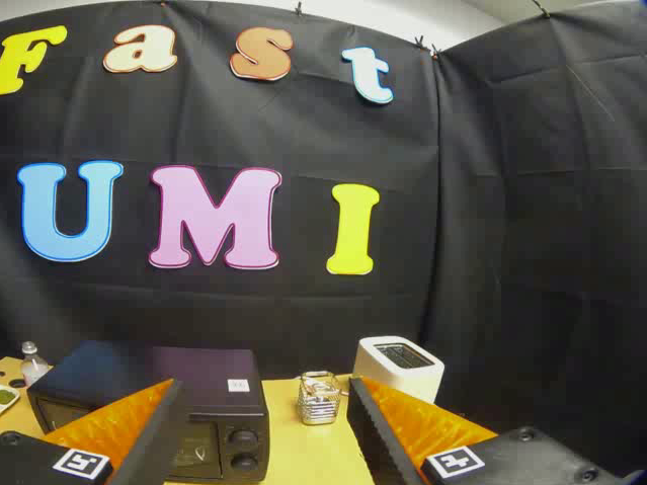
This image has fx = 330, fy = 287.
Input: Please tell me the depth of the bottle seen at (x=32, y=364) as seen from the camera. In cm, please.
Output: 37.5 cm
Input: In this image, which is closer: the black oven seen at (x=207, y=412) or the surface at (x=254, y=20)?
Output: The black oven seen at (x=207, y=412)
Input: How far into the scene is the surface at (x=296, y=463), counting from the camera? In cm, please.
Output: 43.3 cm
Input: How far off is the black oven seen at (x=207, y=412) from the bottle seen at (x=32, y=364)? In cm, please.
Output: 37.2 cm
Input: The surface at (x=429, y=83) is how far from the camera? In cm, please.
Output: 116.1 cm
